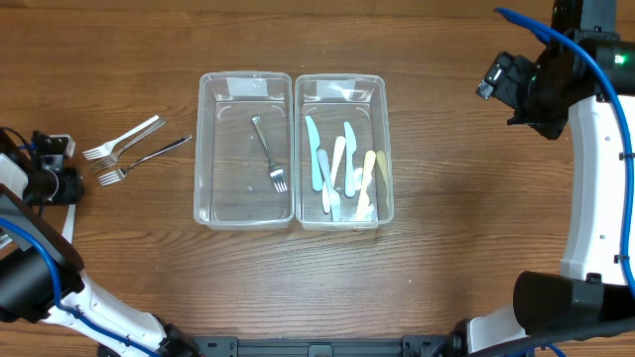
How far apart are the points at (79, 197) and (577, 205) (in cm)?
78.6
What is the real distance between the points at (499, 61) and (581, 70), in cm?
19.6
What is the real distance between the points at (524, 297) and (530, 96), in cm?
25.4
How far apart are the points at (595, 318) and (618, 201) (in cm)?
13.1
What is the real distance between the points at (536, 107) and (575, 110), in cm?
12.6
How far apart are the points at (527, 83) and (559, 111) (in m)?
0.073
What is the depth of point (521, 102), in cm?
60.8
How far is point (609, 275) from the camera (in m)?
0.414
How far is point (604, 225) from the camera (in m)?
0.421
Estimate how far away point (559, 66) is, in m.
0.474
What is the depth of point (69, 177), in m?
0.822
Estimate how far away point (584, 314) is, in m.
0.426
